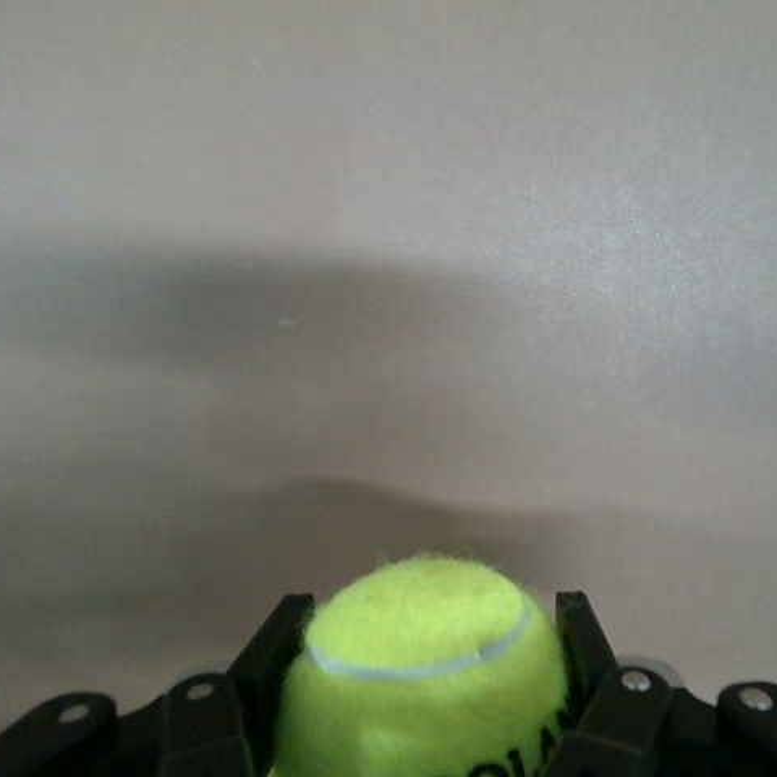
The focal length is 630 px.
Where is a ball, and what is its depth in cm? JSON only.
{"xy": [423, 664], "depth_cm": 11.6}
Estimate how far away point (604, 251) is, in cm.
19.1
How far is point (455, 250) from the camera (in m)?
0.189
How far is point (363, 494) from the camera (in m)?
0.201
